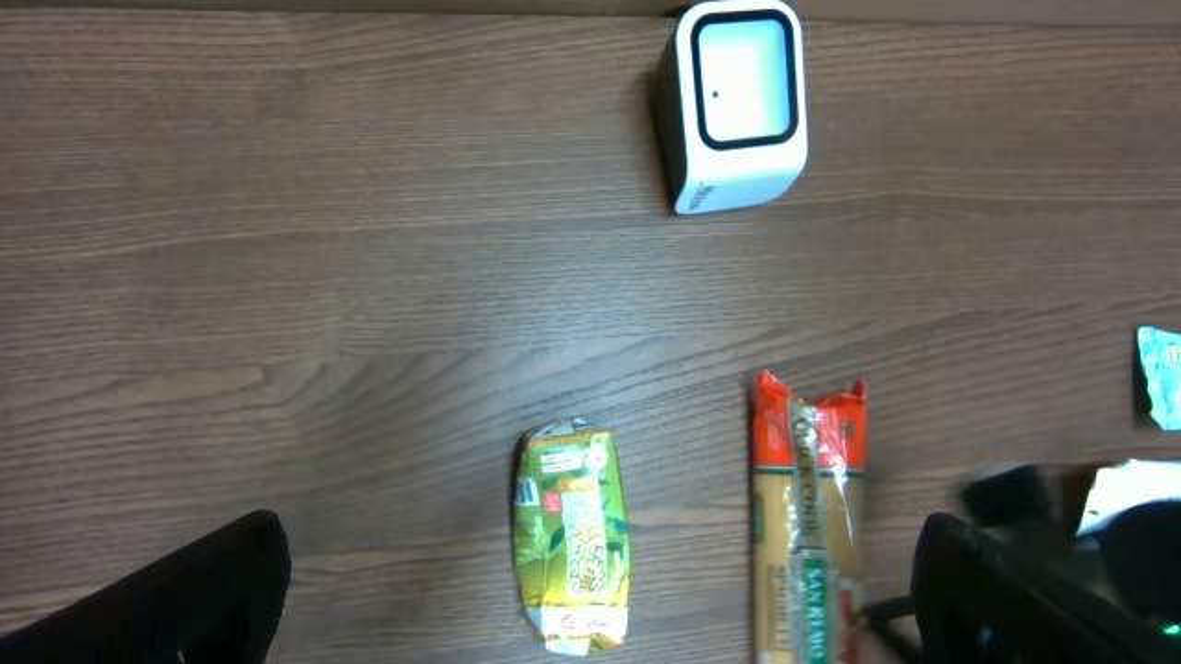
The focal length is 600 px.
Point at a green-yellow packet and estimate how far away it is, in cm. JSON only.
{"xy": [572, 550], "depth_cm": 37.0}
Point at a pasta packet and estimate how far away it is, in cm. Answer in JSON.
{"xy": [809, 434], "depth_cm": 42.6}
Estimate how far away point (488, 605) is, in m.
0.391
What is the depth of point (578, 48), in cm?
45.7
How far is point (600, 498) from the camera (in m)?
0.374
